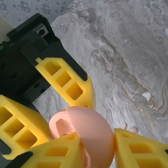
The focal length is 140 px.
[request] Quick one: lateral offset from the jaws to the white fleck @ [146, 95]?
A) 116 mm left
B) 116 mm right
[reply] B
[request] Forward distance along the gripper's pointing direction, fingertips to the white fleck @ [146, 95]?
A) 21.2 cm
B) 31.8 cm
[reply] A
